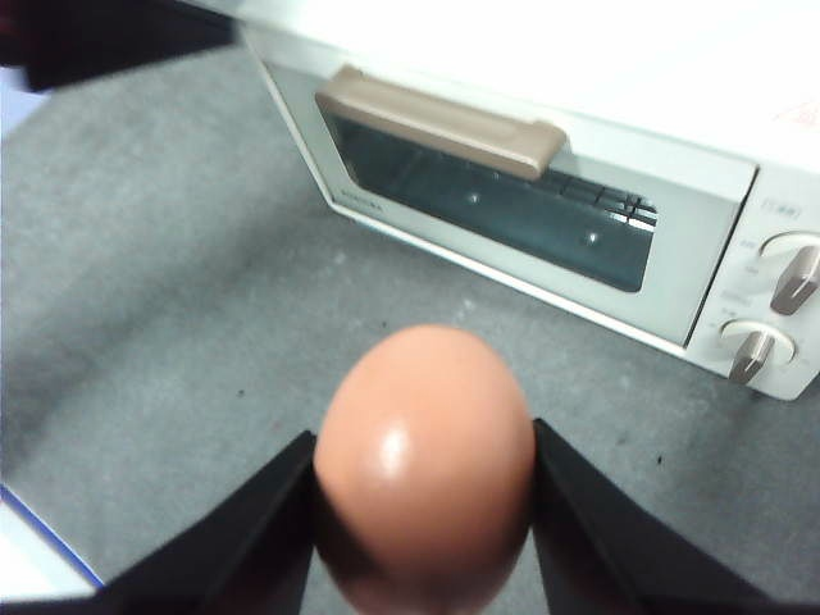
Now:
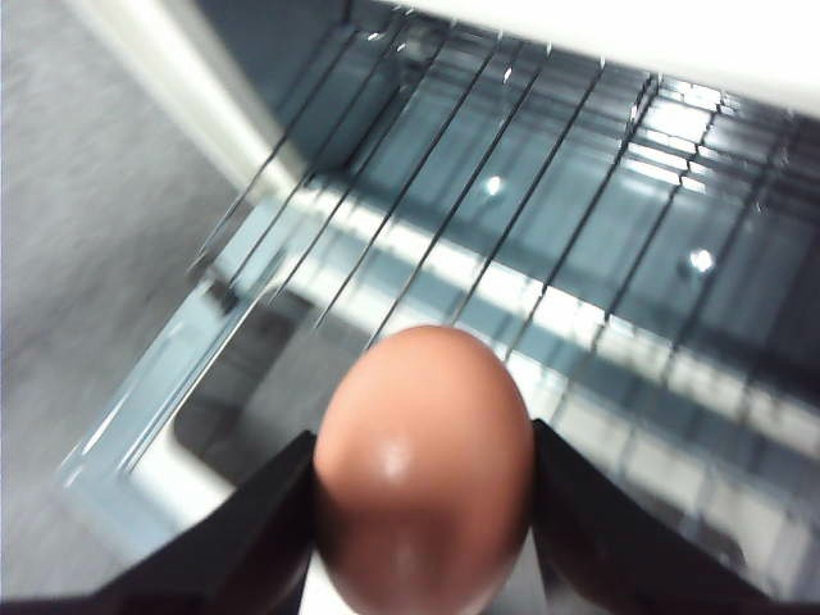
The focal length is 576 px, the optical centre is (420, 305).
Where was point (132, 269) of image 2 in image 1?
[231, 247]
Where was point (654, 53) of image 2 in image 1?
[525, 98]
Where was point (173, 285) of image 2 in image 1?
[260, 256]
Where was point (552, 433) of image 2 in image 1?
on the gripper
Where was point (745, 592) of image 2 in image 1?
on the gripper
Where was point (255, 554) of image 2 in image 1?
on the gripper
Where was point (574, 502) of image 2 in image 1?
on the gripper
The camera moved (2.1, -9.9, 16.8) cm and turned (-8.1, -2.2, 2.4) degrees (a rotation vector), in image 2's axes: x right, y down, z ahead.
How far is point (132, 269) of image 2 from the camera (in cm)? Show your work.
Same point in image 1: (231, 247)
Lens distortion: small
Without the rotation = (231, 247) rotated by (8.1, 2.2, -2.4) degrees = (247, 172)
Disparity in x = 247 − 132 = 115 px
Pixels from centre = 247 − 420 = -173 px
Depth = (focal length × move right − pixels from centre × move ahead) ÷ disparity = (576 × 2.1 − (-173) × 16.8) ÷ 115 = (1209.6 − (-2906.4)) ÷ 115 = 4116 ÷ 115 = 35.8 cm
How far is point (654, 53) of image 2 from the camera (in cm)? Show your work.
Same point in image 1: (525, 98)
Lens distortion: small
Without the rotation = (525, 98) rotated by (8.1, 2.2, -2.4) degrees = (544, -7)
Disparity in x = 544 − 654 = -110 px
Pixels from centre = 544 − 420 = 124 px
Depth = (focal length × move right − pixels from centre × move ahead) ÷ disparity = (576 × 2.1 − 124 × 16.8) ÷ (-110) = (1209.6 − 2083.2) ÷ (-110) = -873.6 ÷ (-110) = 7.9 cm
